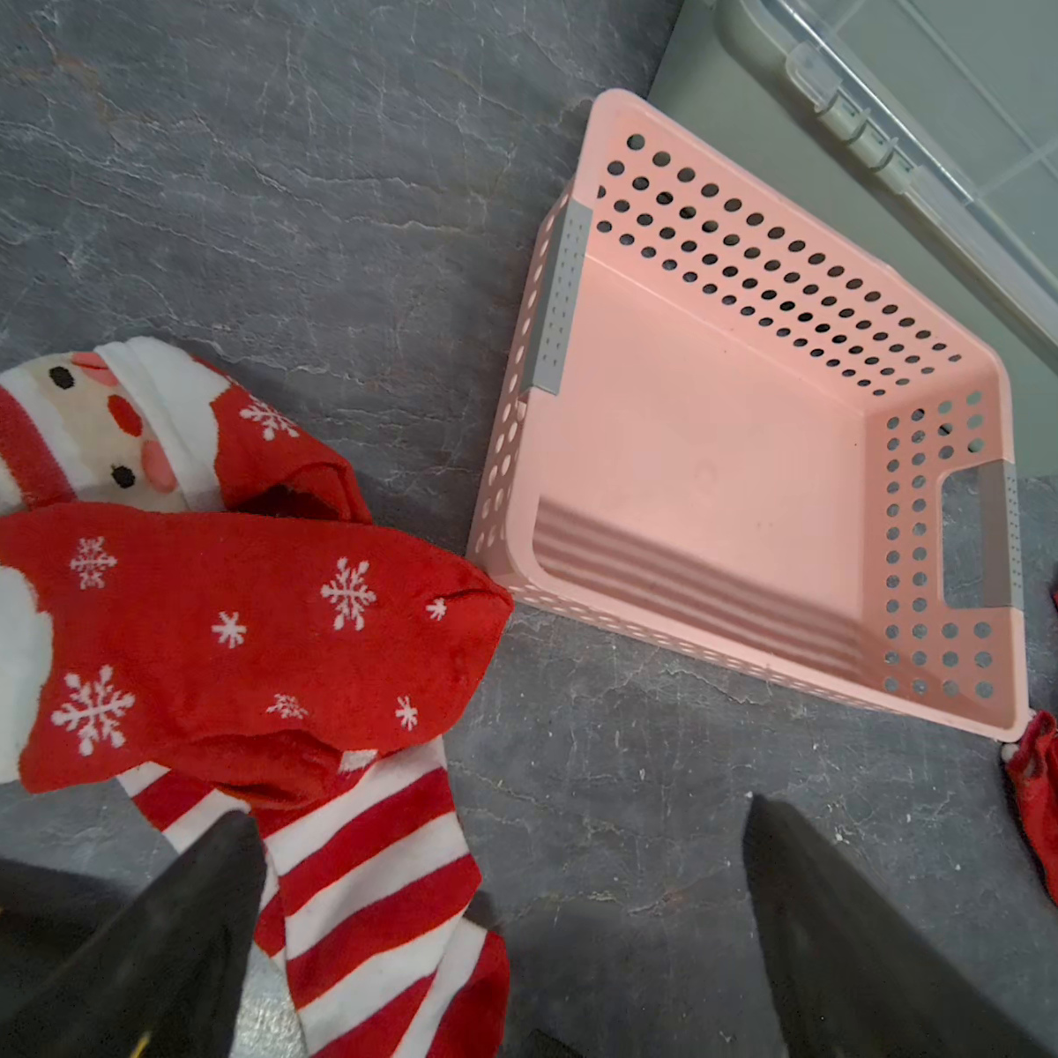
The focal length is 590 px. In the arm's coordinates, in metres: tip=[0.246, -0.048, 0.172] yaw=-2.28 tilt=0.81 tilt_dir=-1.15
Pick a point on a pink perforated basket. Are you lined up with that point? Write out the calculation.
Pink perforated basket: pixel (748, 406)
Spot straight below the gripper: (344, 749)
Gap right in the picture ≈ 0.236 m
Gap up in the picture ≈ 0.175 m
Picture right, in the arm's axes = (cos(yaw), sin(yaw)) = (cos(-2.28), sin(-2.28)) = (-0.651, -0.759)
Picture up, in the arm's axes = (-sin(yaw), cos(yaw)) = (0.759, -0.651)
Move = gap right × picture right + gap up × picture up = 0.236 × (-0.651, -0.759) + 0.175 × (0.759, -0.651) = (-0.021, -0.293) m
New position = tip + move = (0.246, -0.048) + (-0.021, -0.293) = (0.225, -0.341) m
Length of the move = √((-0.021)² + (-0.293)²) = 0.294 m
Lined up (within 0.02 m)? 0.294 ≥ 0.02, so no
